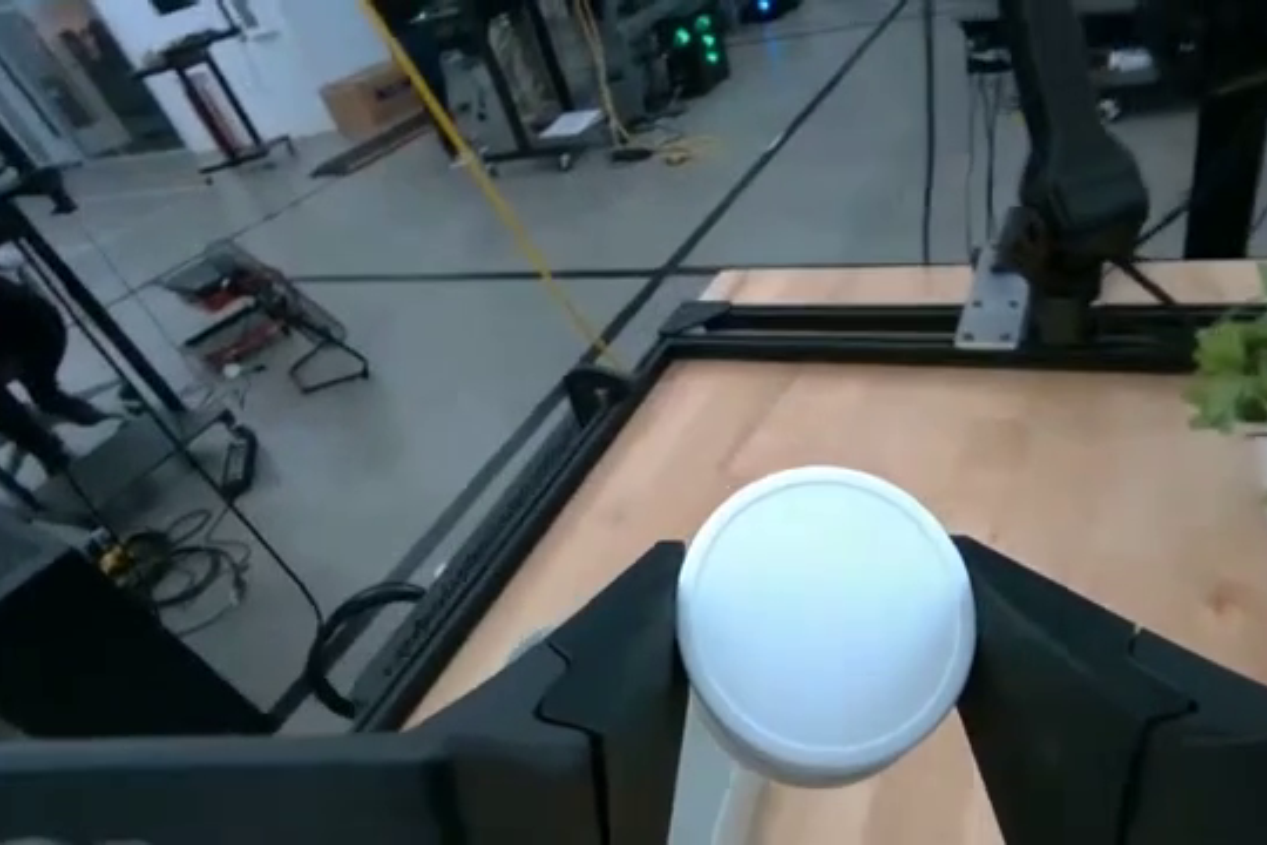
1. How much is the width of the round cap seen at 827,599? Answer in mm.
~35 mm
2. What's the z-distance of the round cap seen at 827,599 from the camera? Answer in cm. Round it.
~9 cm
